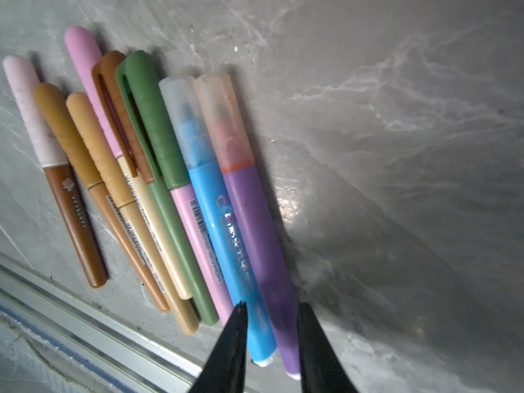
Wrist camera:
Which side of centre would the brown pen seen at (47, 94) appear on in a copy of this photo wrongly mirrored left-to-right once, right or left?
right
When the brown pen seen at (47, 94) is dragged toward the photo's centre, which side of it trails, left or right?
left
